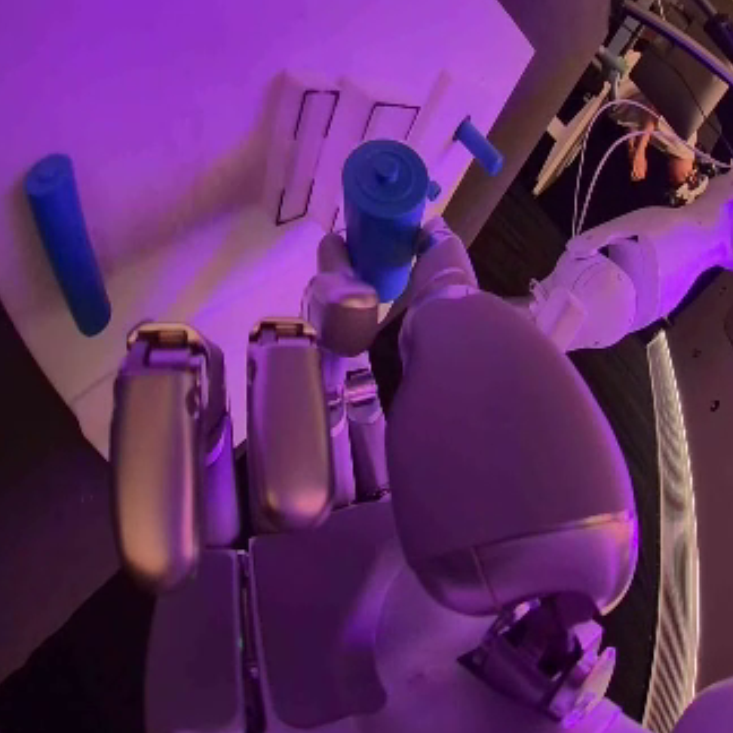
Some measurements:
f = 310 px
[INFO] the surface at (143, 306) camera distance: 4.5 in
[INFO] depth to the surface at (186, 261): 4.7 in
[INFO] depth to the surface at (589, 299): 10.3 in
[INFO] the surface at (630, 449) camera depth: 57.4 in
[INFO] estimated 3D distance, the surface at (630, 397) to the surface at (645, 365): 30.0 in
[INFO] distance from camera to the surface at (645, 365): 81.1 in
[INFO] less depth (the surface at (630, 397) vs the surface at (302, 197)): the surface at (302, 197)
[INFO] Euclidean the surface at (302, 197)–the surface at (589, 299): 11.7 in
